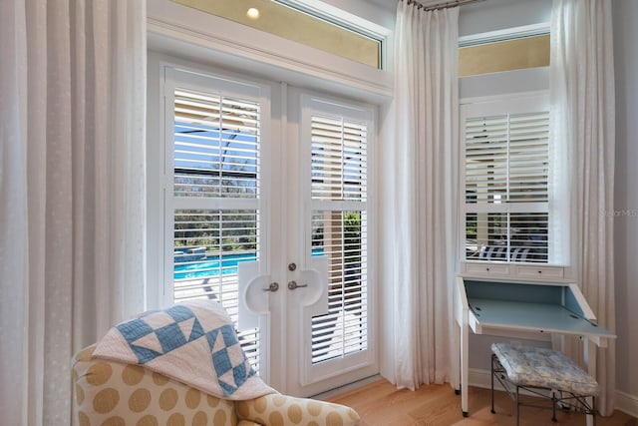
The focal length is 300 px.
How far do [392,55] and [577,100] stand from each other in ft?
4.19

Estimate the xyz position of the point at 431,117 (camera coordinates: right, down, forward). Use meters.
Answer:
(0.84, -0.72, 2.26)

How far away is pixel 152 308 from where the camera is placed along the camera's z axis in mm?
1548

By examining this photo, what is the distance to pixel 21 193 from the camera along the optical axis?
3.29 ft

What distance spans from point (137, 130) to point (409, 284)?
1.91 metres

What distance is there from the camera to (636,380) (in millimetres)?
1942

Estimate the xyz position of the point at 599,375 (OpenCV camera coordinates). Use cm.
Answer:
(181, 105, 194)

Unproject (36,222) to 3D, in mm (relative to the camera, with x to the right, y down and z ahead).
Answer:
(-986, 35, 1054)

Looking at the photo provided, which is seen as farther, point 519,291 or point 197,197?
point 519,291

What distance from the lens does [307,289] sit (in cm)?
206

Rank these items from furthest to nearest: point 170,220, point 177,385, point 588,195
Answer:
point 588,195
point 170,220
point 177,385

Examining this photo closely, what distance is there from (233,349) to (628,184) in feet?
8.57

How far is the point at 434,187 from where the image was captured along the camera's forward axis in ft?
7.49

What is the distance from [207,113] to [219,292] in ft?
3.33

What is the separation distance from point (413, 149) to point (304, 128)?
2.65ft

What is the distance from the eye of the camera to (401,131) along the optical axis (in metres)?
2.22

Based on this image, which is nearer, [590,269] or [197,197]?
[197,197]

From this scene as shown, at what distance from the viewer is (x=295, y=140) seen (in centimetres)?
201

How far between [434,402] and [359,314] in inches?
29.1

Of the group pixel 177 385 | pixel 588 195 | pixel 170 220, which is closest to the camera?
pixel 177 385

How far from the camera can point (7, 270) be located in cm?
98

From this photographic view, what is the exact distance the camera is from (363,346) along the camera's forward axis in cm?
230

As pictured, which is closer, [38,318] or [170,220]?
[38,318]
